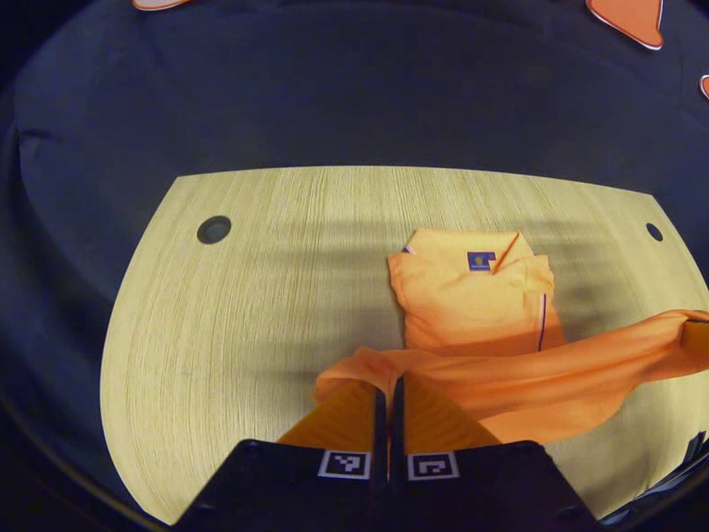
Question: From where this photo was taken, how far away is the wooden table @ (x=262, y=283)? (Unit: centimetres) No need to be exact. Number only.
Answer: 37

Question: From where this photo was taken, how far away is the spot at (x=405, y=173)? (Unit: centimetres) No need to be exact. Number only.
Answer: 48

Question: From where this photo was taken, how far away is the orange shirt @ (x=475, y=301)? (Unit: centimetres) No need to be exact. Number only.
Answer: 32

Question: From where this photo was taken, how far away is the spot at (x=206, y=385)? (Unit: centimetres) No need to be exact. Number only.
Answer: 29

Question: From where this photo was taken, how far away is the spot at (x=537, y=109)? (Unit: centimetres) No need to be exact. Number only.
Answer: 29

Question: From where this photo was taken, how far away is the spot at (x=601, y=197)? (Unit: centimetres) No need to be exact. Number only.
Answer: 45

